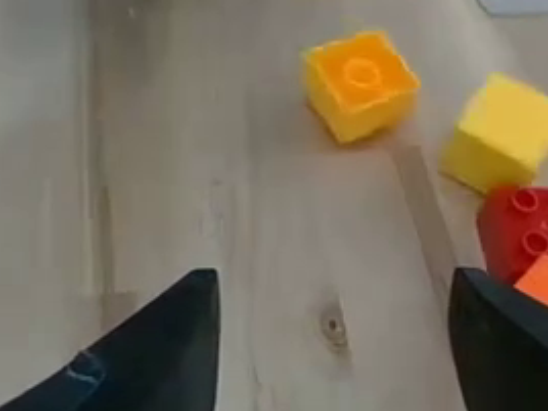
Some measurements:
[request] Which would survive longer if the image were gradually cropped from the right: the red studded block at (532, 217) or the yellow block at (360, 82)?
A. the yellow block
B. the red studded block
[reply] A
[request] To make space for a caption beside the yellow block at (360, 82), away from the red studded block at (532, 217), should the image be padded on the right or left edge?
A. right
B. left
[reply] B
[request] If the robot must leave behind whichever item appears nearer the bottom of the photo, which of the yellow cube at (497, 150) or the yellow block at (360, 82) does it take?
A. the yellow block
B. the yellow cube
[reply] A
